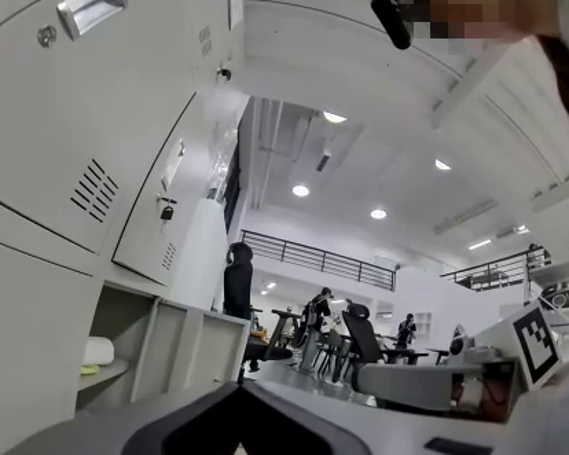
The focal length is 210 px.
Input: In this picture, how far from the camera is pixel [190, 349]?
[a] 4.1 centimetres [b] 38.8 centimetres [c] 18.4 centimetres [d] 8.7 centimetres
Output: b
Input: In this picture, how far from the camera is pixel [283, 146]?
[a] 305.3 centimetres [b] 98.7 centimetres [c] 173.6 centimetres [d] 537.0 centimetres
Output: d
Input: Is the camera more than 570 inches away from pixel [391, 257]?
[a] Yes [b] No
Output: b
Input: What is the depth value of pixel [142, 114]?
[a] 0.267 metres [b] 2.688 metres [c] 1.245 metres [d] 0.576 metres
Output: a
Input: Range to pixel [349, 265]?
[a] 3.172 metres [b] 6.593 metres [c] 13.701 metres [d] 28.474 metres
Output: b
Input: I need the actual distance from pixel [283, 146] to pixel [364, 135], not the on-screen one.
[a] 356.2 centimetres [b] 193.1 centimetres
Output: b
